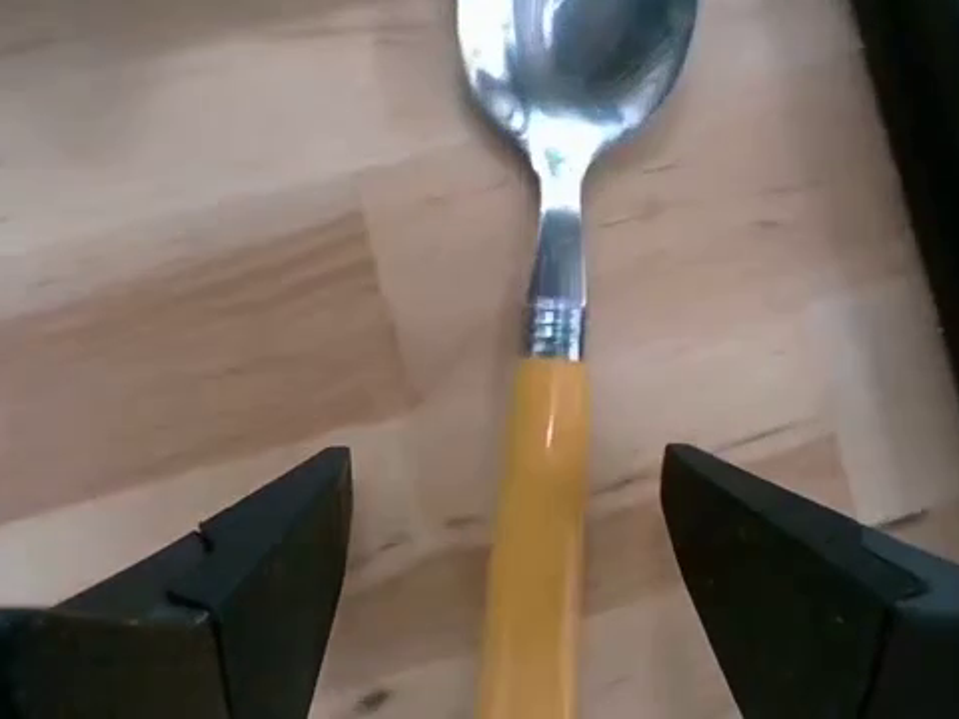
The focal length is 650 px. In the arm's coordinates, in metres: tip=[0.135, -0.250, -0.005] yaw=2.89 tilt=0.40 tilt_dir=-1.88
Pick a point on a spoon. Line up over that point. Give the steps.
Spoon: at (546, 342)
Spot straight below the gripper: (513, 471)
Offset right in the picture ≈ 0.006 m
Offset up in the picture ≈ 0.022 m
Picture right, in the arm's axes = (cos(yaw), sin(yaw)) = (cos(2.89), sin(2.89)) = (-0.969, 0.249)
Picture up, in the arm's axes = (-sin(yaw), cos(yaw)) = (-0.249, -0.969)
Move = offset right × picture right + offset up × picture up = 0.006 × (-0.969, 0.249) + 0.022 × (-0.249, -0.969) = (-0.011, -0.020) m
New position = tip + move = (0.135, -0.250) + (-0.011, -0.020) = (0.124, -0.270) m
Distance to move = √((-0.011)² + (-0.020)²) = 0.023 m
Lined up already (within 0.02 m)? 0.023 ≥ 0.02, so no
